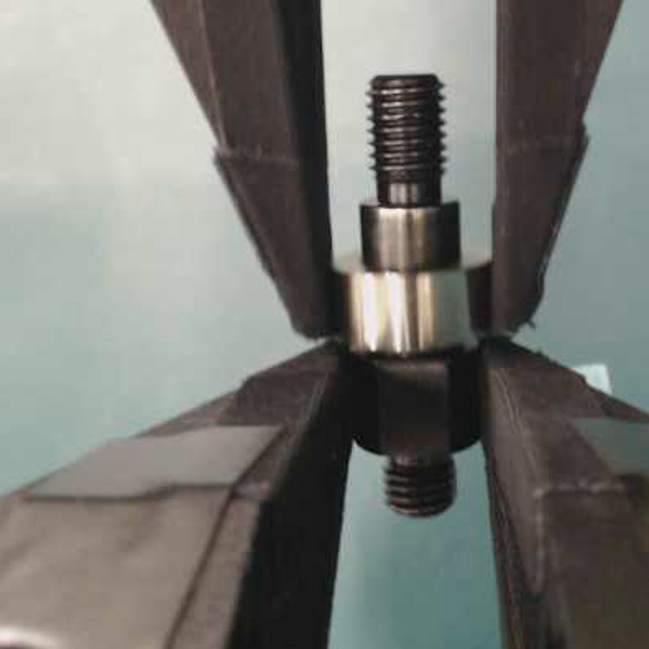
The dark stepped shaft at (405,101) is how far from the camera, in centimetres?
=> I'd estimate 15.2 cm.
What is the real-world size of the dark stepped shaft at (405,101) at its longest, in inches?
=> It's 0.7 in long.
